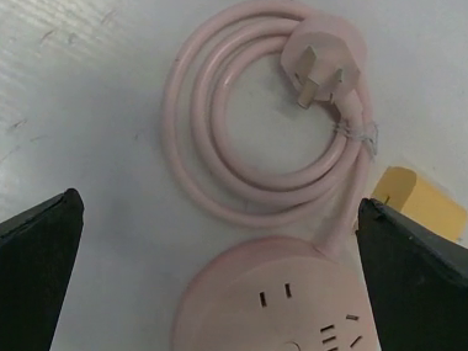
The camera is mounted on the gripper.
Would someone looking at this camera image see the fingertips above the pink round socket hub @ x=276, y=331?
yes
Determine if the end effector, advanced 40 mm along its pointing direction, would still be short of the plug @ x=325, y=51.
yes
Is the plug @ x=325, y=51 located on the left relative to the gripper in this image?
no
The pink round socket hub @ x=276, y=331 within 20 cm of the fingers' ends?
yes
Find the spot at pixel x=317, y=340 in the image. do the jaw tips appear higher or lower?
higher
